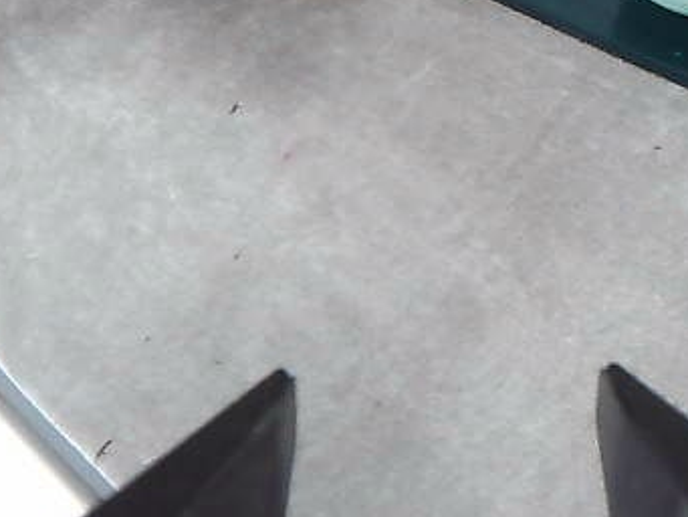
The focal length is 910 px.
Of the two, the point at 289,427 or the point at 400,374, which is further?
the point at 400,374

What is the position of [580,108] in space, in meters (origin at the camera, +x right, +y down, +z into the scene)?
(0.095, -0.061, 0.357)

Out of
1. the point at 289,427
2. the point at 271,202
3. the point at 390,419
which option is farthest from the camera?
the point at 271,202

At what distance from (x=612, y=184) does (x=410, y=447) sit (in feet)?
0.404

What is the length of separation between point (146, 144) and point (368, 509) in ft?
0.685

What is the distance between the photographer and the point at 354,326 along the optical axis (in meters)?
0.359

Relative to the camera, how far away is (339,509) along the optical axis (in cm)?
33.4

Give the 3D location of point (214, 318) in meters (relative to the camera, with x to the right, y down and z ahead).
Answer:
(-0.053, 0.024, 0.387)

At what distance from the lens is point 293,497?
343 millimetres

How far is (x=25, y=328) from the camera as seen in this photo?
426 mm

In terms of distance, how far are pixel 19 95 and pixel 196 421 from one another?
22.1cm

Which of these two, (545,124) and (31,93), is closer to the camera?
(545,124)

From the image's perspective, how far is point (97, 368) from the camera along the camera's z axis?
40.2 centimetres

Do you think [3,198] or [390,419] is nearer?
[390,419]

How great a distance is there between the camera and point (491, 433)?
0.322 metres

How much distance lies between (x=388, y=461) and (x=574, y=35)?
187 mm

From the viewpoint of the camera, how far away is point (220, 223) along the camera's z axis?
406 mm

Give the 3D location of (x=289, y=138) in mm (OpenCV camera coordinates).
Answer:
(-24, -54, 410)

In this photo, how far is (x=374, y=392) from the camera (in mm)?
345

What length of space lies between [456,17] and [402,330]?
14.7cm

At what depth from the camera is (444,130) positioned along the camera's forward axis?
378mm

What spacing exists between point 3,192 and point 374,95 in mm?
195

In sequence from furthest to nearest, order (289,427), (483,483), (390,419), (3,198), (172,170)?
(3,198) → (172,170) → (390,419) → (483,483) → (289,427)
